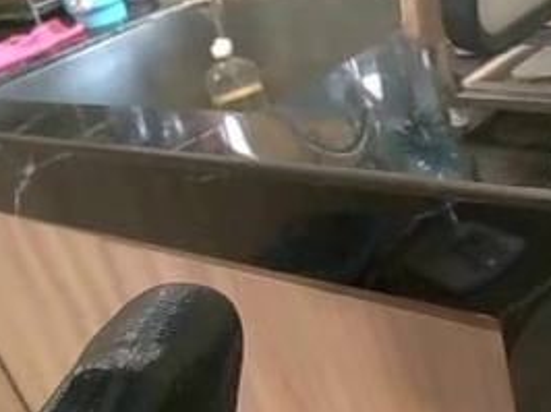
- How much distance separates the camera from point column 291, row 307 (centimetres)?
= 63.1
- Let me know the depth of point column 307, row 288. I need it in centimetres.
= 60.5
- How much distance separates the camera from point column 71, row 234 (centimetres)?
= 91.5
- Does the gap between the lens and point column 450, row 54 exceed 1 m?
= no
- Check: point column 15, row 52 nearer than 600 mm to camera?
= no
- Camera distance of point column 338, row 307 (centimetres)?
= 58.8
